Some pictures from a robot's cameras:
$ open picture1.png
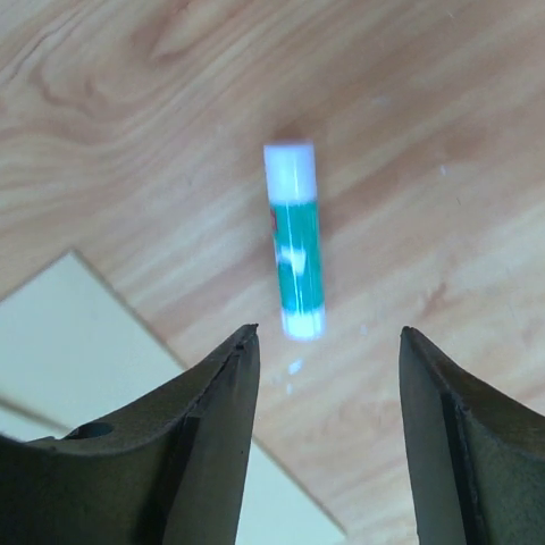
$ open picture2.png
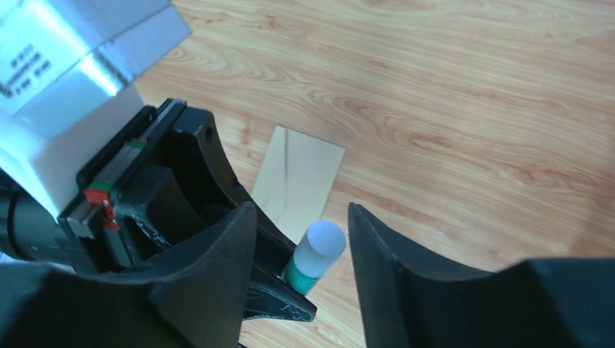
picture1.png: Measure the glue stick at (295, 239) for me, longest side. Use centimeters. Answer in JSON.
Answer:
{"answer_cm": 8}
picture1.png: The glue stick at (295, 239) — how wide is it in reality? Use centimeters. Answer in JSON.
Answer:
{"answer_cm": 2}
